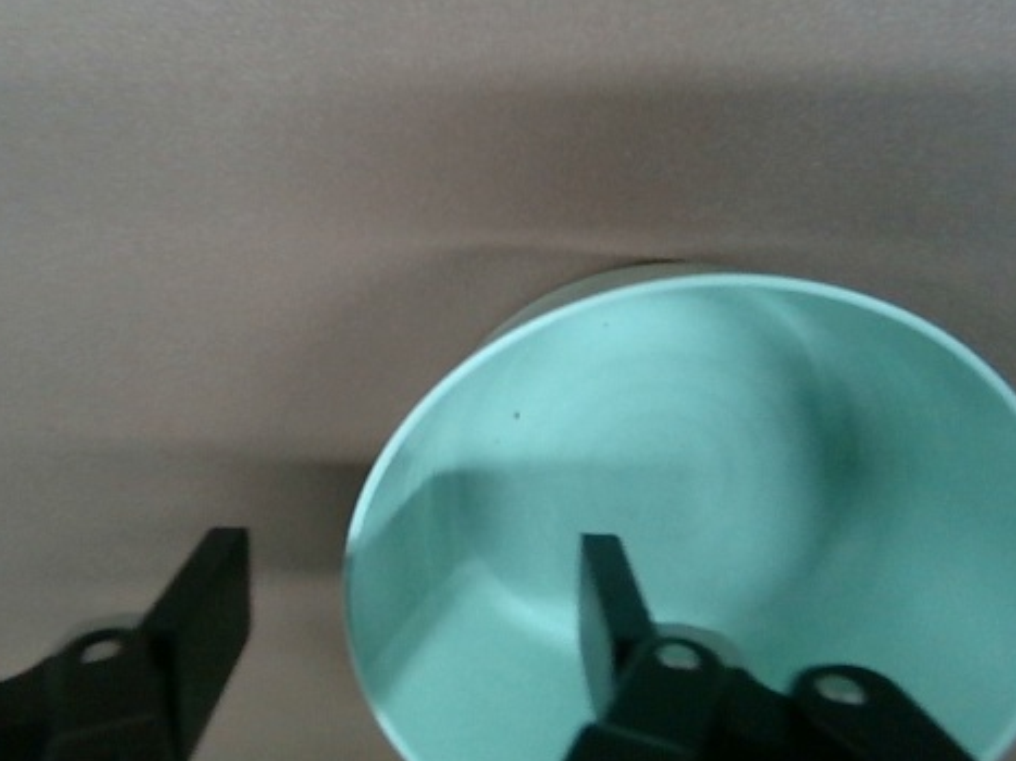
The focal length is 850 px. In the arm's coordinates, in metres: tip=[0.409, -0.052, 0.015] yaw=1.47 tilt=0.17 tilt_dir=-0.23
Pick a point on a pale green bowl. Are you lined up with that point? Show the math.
Pale green bowl: at (823, 485)
Where the gripper would land: (412, 601)
Offset right in the picture ≈ 0.086 m
Offset up in the picture ≈ 0.012 m
Picture right, in the arm's axes = (cos(yaw), sin(yaw)) = (cos(1.47), sin(1.47)) = (0.101, 0.995)
Picture up, in the arm's axes = (-sin(yaw), cos(yaw)) = (-0.995, 0.101)
Move = offset right × picture right + offset up × picture up = 0.086 × (0.101, 0.995) + 0.012 × (-0.995, 0.101) = (-0.003, 0.087) m
Goal = tip + move = (0.409, -0.052) + (-0.003, 0.087) = (0.406, 0.035) m
Distance to move = √((-0.003)² + 0.087²) = 0.087 m
Lined up (within 0.02 m)? 0.087 ≥ 0.02, so no
